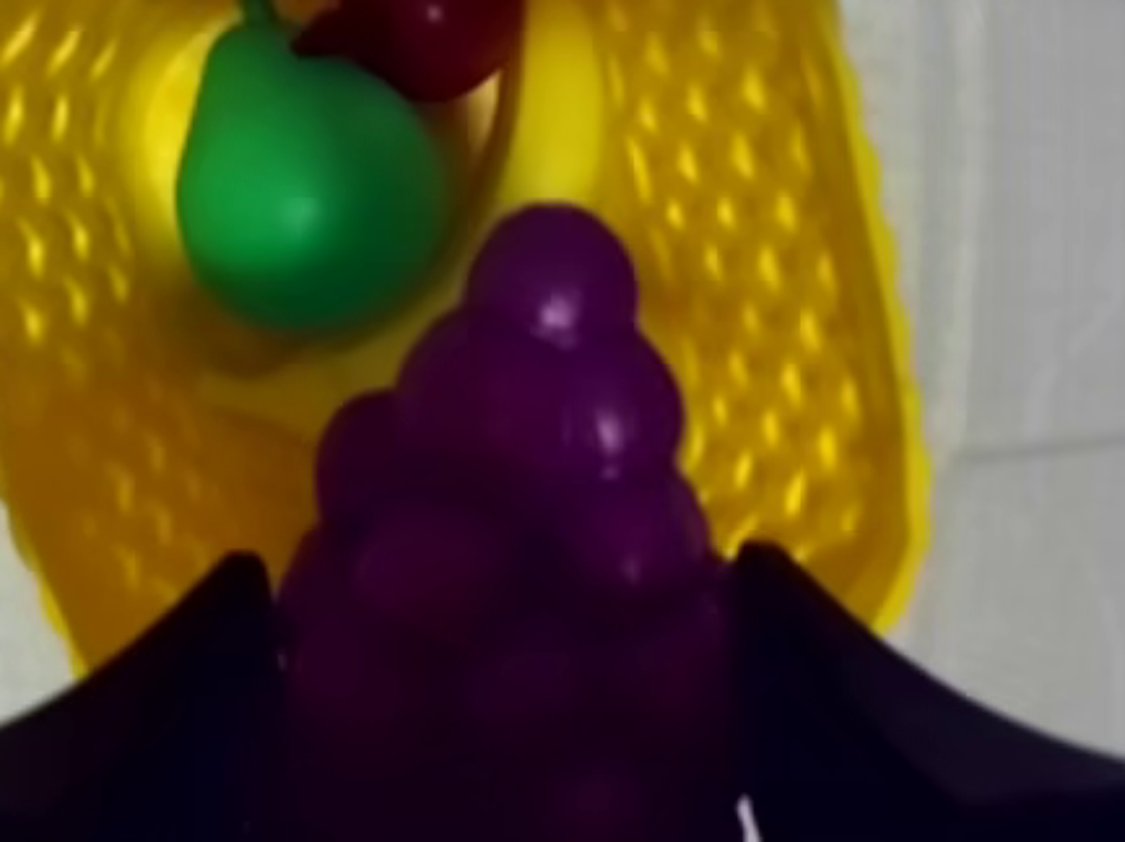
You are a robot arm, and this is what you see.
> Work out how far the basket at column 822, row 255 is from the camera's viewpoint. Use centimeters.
Around 21.9 centimeters.
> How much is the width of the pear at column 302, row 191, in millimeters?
Around 66 millimeters.
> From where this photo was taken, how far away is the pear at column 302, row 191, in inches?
Around 8.3 inches.
